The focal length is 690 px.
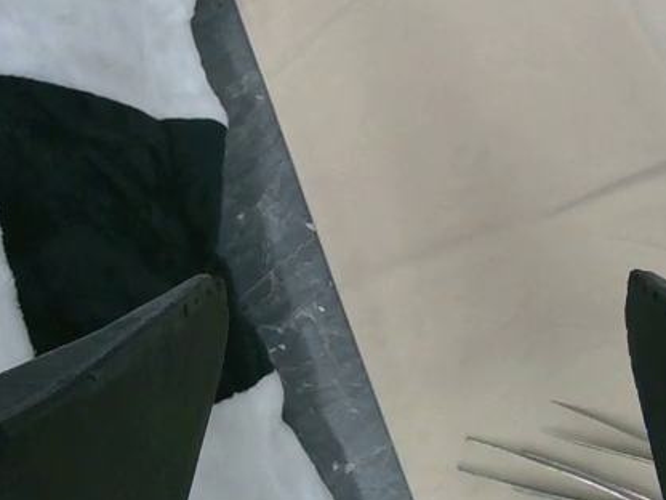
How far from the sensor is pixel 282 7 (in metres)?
0.455

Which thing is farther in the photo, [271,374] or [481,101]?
[481,101]

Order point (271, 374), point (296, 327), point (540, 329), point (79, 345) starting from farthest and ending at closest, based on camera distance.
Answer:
point (296, 327) → point (540, 329) → point (271, 374) → point (79, 345)

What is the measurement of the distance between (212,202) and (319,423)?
14.0 cm

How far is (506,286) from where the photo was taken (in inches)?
15.82

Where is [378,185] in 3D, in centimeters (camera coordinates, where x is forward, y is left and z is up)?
(42.5, -2.9, 4.0)

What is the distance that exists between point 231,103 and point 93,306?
0.672 feet

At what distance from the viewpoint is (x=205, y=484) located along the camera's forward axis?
0.294 m

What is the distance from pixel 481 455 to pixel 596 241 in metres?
0.142

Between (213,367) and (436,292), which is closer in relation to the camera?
(213,367)

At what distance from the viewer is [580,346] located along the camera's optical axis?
0.390 metres

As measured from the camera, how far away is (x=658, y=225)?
39.4cm

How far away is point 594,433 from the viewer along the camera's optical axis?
381 mm

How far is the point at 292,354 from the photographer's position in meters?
0.419

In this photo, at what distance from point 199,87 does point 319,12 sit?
104mm

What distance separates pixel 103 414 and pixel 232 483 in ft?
0.744

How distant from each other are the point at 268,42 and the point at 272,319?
17.8 centimetres

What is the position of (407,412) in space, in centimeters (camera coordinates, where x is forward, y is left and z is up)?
(39.9, -4.3, -9.2)

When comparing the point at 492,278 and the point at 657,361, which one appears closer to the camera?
the point at 657,361

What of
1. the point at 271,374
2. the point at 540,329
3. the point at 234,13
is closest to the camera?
the point at 271,374

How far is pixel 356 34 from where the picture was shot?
0.444 metres

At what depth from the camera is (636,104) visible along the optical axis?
0.408 meters

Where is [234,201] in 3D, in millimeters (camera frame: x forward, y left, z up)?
(441, 59, 31)
